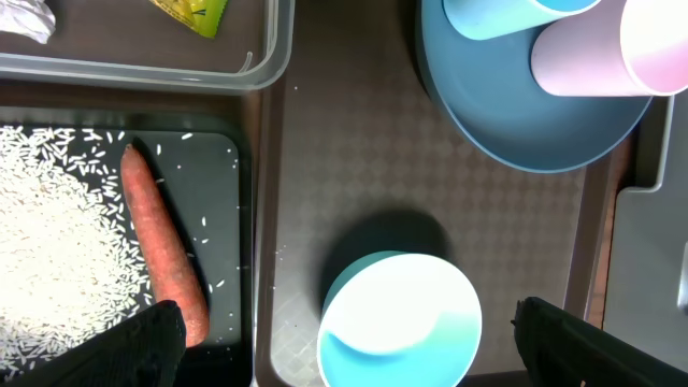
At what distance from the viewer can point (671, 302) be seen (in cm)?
29.0

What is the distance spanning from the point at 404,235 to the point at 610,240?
21.6 cm

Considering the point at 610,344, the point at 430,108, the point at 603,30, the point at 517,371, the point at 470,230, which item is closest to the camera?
the point at 610,344

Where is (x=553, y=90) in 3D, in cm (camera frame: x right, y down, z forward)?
(16.4, -8.2, 27.5)

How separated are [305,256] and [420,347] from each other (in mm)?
124

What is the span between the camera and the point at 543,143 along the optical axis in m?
0.275

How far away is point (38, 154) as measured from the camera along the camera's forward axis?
8.29 inches

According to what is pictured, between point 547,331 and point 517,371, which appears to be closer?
point 547,331

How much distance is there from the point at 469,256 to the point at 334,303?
13.4 cm

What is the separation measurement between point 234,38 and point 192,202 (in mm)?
113

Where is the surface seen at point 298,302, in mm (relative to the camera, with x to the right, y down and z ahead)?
(-36, 82, 263)

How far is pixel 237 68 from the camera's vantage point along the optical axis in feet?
0.760

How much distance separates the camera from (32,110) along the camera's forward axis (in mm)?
207

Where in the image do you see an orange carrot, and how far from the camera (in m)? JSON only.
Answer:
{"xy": [161, 253], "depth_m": 0.216}

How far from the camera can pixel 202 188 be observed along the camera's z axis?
0.775 feet

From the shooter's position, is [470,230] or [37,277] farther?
[470,230]

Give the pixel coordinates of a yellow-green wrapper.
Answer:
[194,13]

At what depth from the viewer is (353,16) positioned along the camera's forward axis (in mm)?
245

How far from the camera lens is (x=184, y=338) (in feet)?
0.326
